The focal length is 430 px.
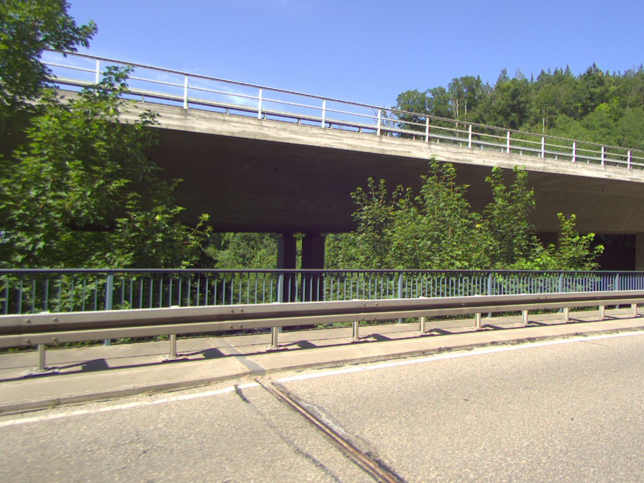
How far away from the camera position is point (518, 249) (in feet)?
38.3

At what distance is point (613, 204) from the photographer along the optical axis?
29.7 meters

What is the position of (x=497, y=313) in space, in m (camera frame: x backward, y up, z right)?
(-9.24, -1.50, 3.83)

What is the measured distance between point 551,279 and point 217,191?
12911mm

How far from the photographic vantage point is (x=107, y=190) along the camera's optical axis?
23.6 ft

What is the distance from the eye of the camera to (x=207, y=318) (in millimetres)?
5216

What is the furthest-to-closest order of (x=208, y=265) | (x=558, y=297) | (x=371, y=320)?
(x=558, y=297), (x=371, y=320), (x=208, y=265)

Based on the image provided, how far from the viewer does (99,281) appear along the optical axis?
5.85 m

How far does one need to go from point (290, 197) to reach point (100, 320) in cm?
1530

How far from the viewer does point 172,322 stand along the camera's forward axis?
16.4ft

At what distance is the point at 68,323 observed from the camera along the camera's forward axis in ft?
14.9

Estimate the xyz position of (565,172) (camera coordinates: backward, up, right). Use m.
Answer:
(-22.39, 3.51, 12.89)

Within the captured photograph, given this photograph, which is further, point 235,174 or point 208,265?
point 235,174

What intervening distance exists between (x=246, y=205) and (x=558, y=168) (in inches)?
597

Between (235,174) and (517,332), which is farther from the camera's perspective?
(235,174)

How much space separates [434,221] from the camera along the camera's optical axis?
37.2 feet

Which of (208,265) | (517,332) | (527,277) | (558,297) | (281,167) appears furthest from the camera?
(281,167)

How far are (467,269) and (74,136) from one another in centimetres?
833

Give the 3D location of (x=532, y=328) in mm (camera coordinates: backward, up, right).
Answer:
(-7784, -1531, 3882)

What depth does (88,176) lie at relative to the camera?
6988 millimetres

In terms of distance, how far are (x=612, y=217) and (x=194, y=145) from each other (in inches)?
1155

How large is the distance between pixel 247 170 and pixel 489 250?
10.6m

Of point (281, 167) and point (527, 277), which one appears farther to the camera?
point (281, 167)
